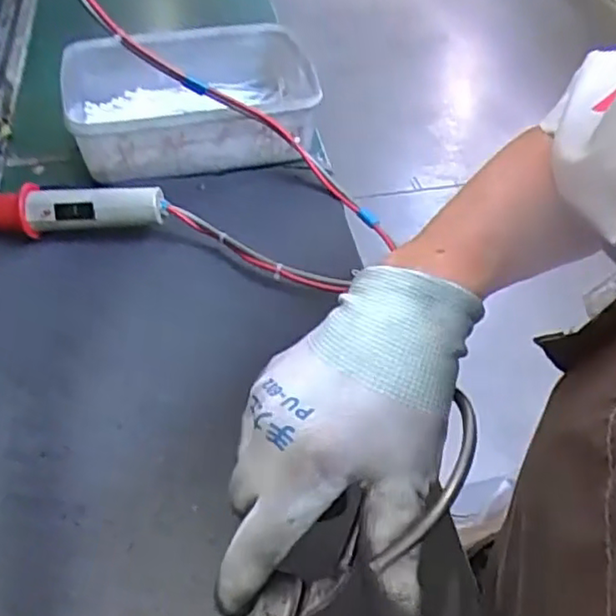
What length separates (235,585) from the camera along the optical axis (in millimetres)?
275

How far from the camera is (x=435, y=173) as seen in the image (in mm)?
2028

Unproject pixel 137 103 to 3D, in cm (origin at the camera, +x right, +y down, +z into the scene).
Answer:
(-18.0, -21.6, 69.2)

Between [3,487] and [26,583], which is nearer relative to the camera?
[26,583]

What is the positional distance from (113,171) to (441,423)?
1.419 ft

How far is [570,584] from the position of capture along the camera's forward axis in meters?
0.194

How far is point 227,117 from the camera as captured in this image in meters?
0.578

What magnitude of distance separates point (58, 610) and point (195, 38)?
570 mm

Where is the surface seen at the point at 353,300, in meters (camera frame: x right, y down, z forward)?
(0.021, -0.003, 0.298)

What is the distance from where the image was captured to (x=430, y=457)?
27.0 cm

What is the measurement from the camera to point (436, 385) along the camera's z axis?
27.0cm

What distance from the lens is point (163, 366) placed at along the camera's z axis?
18.41 inches

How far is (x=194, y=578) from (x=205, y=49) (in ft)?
1.814

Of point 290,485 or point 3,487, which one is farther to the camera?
point 3,487

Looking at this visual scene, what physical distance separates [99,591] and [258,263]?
258 mm

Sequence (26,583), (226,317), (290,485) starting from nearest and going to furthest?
1. (290,485)
2. (26,583)
3. (226,317)

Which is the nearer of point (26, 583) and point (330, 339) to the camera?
point (330, 339)

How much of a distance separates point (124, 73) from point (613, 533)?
66.5 centimetres

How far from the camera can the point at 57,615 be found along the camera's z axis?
351mm

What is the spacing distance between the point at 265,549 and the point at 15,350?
286mm

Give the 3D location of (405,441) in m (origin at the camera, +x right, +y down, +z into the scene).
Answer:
(0.039, 0.054, 0.262)

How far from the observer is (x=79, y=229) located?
54.4 cm

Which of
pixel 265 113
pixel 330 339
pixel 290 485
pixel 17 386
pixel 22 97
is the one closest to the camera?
pixel 290 485
